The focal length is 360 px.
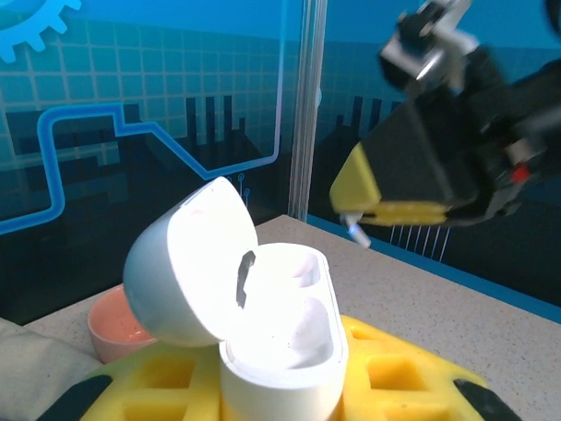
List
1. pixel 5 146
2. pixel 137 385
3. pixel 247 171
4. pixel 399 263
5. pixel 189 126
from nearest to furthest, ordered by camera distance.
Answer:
pixel 137 385, pixel 5 146, pixel 189 126, pixel 399 263, pixel 247 171

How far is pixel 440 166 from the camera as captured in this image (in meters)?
0.178

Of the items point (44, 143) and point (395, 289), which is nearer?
point (44, 143)

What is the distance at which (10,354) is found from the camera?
0.410 meters

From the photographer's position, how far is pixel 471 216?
8.04 inches

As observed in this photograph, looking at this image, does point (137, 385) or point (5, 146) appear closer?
point (137, 385)

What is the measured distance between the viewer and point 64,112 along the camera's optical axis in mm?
471

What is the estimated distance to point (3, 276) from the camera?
46.9 cm

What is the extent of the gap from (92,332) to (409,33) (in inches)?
16.29

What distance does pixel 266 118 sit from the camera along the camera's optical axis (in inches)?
30.48

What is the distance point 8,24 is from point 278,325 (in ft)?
1.687

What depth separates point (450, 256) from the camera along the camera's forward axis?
0.730m

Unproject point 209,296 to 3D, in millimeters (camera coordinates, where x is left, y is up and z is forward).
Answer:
(11, -13, 56)

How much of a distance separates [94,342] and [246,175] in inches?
18.23

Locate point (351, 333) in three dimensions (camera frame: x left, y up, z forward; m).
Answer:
(-0.015, -0.026, 0.077)

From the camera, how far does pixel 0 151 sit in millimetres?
429

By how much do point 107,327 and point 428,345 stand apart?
43.7 cm

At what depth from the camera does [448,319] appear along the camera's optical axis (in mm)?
569

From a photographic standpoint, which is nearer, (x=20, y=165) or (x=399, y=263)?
(x=20, y=165)

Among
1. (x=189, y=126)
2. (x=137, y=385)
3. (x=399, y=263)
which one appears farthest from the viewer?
(x=399, y=263)

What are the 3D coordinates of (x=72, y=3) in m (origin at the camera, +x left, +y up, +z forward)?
(0.262, 0.261, 0.442)

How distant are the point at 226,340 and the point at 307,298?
1.9 cm

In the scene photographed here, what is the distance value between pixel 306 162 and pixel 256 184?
0.146 metres
